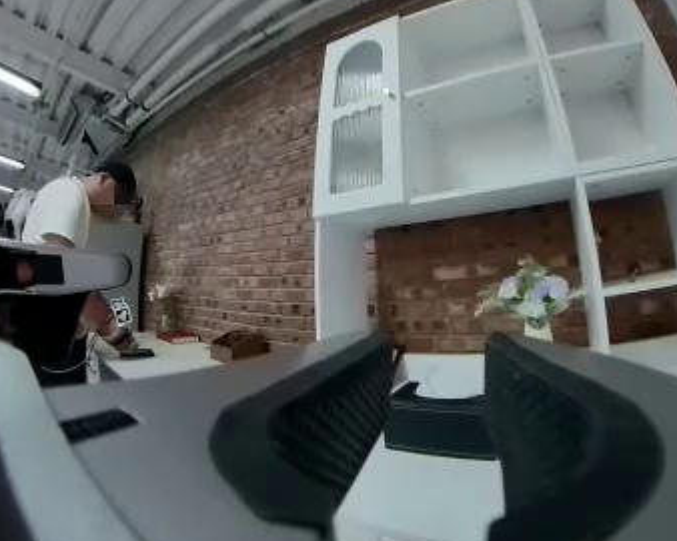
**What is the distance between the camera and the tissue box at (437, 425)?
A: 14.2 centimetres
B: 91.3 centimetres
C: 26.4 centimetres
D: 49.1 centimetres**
D

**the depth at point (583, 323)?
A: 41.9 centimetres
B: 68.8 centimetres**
B

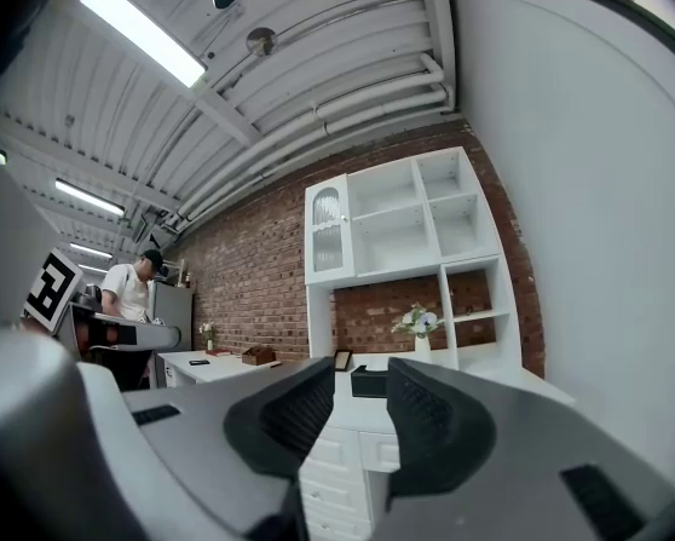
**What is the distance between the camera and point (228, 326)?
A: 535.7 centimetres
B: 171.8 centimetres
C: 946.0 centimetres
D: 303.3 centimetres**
B

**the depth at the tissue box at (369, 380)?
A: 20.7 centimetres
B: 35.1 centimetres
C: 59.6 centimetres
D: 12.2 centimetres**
C

